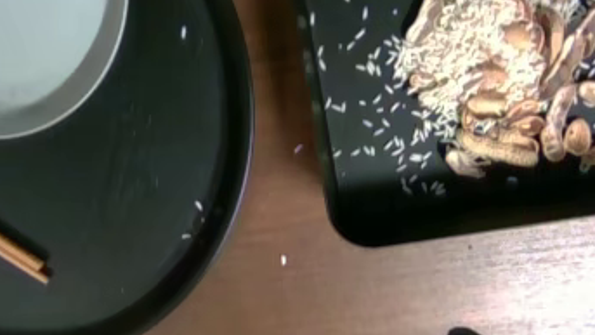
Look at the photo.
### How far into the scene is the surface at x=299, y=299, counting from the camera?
15.2 in

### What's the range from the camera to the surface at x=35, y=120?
13.0 in

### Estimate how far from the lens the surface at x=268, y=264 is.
14.9 in

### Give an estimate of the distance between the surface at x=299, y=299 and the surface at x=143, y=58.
7.4 in

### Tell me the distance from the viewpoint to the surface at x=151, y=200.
14.1 in

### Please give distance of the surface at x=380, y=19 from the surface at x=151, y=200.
7.0 in

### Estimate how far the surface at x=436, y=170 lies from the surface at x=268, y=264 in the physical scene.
4.8 in

